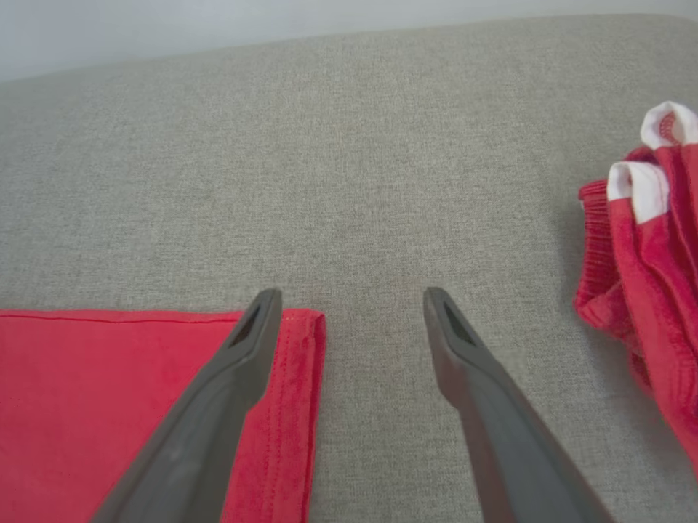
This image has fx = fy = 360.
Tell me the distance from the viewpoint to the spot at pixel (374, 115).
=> 22.5 centimetres
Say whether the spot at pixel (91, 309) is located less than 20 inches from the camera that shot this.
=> yep
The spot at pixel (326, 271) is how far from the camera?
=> 17.8 centimetres
